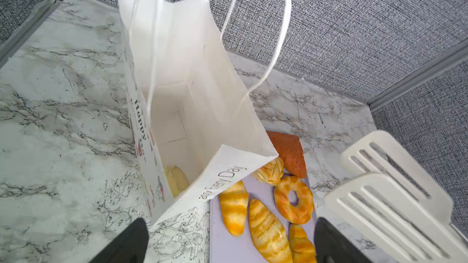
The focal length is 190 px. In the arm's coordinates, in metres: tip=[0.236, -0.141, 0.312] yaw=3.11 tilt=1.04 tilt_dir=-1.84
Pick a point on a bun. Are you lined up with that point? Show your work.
Bun: pixel (271, 172)
Spot straight below the gripper: (163, 236)
Offset right in the picture ≈ 0.214 m
Offset up in the picture ≈ 0.120 m
Picture right, in the arm's axes = (cos(yaw), sin(yaw)) = (cos(3.11), sin(3.11)) = (-1.000, 0.032)
Picture up, in the arm's axes = (-sin(yaw), cos(yaw)) = (-0.032, -1.000)
Move = offset right · picture right + offset up · picture up = 0.214 · (-1.000, 0.032) + 0.120 · (-0.032, -1.000) = (-0.218, -0.113) m
New position = tip + move = (0.236, -0.141) + (-0.218, -0.113) = (0.018, -0.254) m
Distance to move = √((-0.218)² + (-0.113)²) = 0.246 m
Lined up (within 0.02 m)? 0.246 ≥ 0.02, so no
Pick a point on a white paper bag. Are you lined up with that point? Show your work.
White paper bag: pixel (185, 80)
Spot straight below the gripper: (163, 236)
Offset right in the picture ≈ -0.010 m, ignoring height (the point only appears right of the landing spot because of the viewpoint)
Offset up in the picture ≈ 0.254 m
Picture right, in the arm's axes = (cos(yaw), sin(yaw)) = (cos(3.11), sin(3.11)) = (-1.000, 0.032)
Picture up, in the arm's axes = (-sin(yaw), cos(yaw)) = (-0.032, -1.000)
Move = offset right · picture right + offset up · picture up = -0.010 · (-1.000, 0.032) + 0.254 · (-0.032, -1.000) = (0.002, -0.254) m
New position = tip + move = (0.236, -0.141) + (0.002, -0.254) = (0.238, -0.395) m
Distance to move = √(0.002² + (-0.254)²) = 0.254 m
Lined up (within 0.02 m)? 0.254 ≥ 0.02, so no
